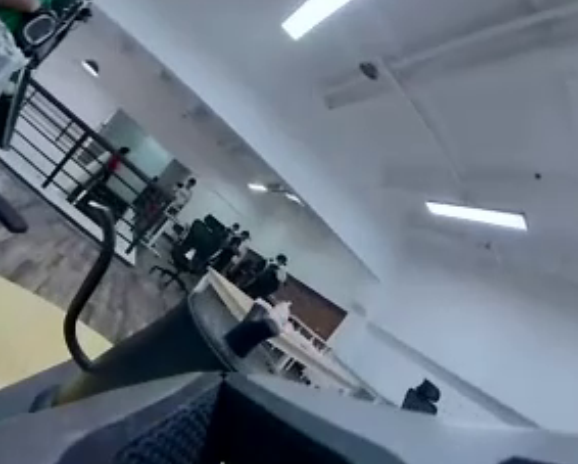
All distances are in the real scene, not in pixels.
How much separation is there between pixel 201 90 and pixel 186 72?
0.282m

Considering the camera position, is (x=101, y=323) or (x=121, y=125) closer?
(x=101, y=323)

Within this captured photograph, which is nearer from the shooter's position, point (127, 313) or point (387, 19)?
point (127, 313)

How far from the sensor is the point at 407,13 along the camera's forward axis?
2.523 m

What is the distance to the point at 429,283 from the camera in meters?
4.689

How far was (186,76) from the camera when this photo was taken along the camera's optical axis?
3251 millimetres

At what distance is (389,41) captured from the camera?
2.915m

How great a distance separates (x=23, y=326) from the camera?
0.931ft

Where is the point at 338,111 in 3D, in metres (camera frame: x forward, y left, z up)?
(4.205, -0.723, 1.669)

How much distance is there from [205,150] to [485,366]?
5.087 meters

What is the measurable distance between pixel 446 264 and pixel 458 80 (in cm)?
286.1

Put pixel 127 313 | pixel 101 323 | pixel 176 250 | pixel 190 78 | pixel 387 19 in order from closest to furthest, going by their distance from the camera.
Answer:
pixel 101 323
pixel 127 313
pixel 387 19
pixel 190 78
pixel 176 250

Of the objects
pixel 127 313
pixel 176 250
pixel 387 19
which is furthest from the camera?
pixel 176 250

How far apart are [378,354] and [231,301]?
11.510 feet

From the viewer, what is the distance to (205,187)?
5.048 meters

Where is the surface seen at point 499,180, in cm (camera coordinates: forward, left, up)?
(336.8, -245.7, 56.0)

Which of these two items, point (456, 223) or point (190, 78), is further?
point (456, 223)

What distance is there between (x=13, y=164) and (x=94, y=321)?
235.8 centimetres

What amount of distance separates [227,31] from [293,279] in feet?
14.851

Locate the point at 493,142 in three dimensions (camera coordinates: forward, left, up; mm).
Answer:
(3026, -2179, 907)

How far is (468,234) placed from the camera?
438.0 centimetres

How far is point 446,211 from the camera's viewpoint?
10.992 ft

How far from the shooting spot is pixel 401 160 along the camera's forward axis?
167.14 inches
